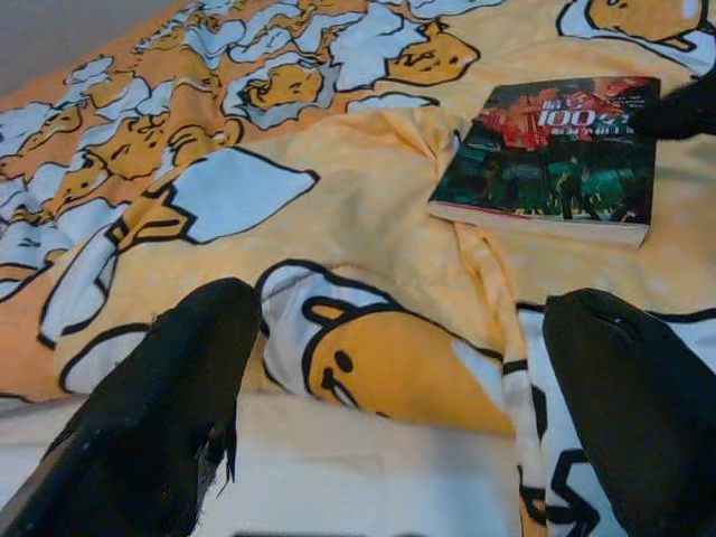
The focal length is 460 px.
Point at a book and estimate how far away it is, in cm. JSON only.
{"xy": [550, 161], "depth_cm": 33.7}
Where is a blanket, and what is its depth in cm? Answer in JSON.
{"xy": [264, 142], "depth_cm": 41.8}
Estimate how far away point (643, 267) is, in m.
0.255
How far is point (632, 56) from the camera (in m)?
0.421
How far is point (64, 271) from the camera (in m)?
0.345
